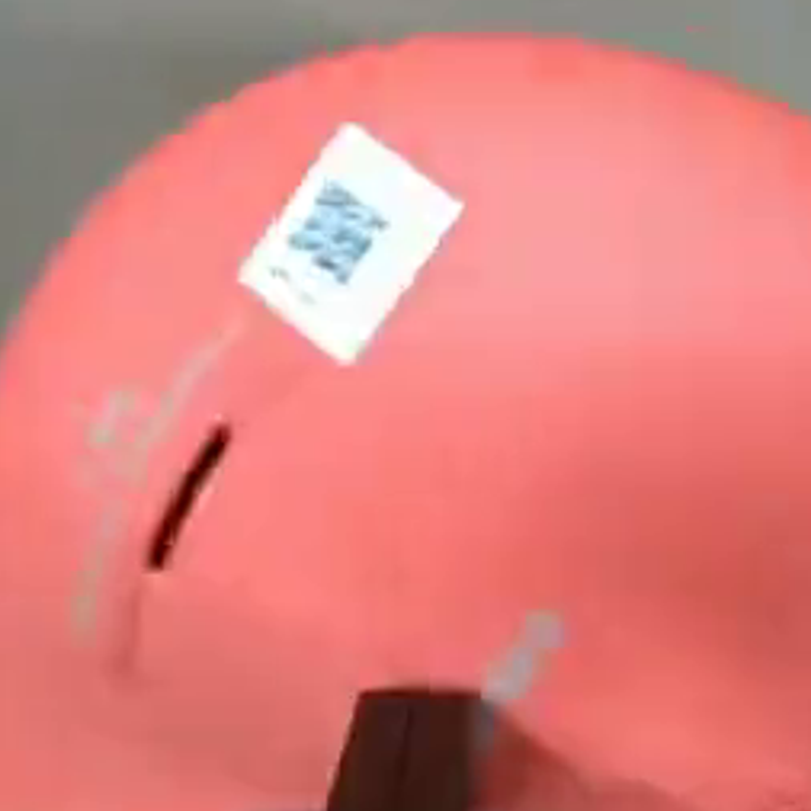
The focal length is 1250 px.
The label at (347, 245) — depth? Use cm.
16.0 cm

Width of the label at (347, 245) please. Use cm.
1.9 cm

